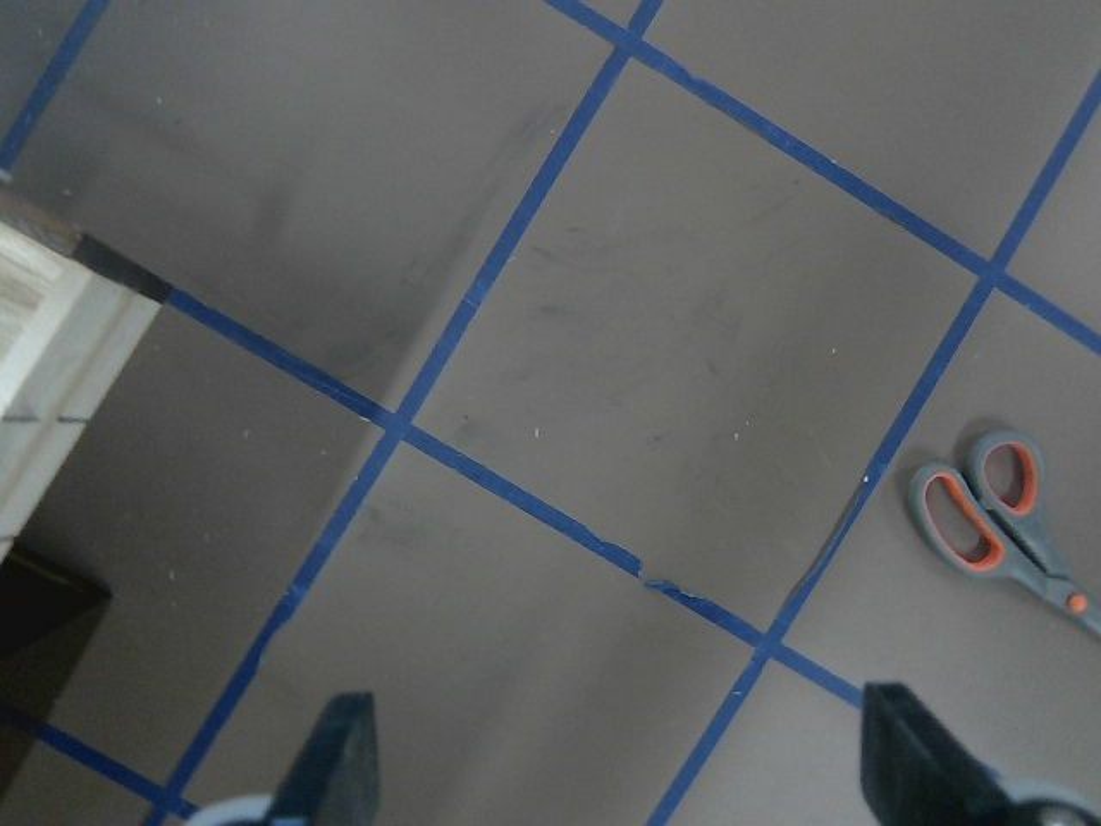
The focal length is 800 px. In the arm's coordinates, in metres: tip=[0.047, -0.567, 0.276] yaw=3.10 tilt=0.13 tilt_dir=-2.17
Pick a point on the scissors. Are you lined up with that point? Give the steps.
Scissors: at (1015, 549)
Going straight down, the gripper lands at: (545, 528)
Offset right in the image ≈ 0.257 m
Offset up in the image ≈ -0.019 m
Image right, in the arm's axes = (cos(yaw), sin(yaw)) = (cos(3.10), sin(3.10)) = (-0.999, 0.042)
Image up, in the arm's axes = (-sin(yaw), cos(yaw)) = (-0.042, -0.999)
Move = offset right * image right + offset up * image up = 0.257 * (-0.999, 0.042) + (-0.019) * (-0.042, -0.999) = (-0.256, 0.030) m
New position = tip + move = (0.047, -0.567) + (-0.256, 0.030) = (-0.209, -0.537) m
Length of the move = sqrt((-0.256)^2 + 0.030^2) = 0.258 m
Lined up (within 0.02 m)? 0.258 >= 0.02, so no
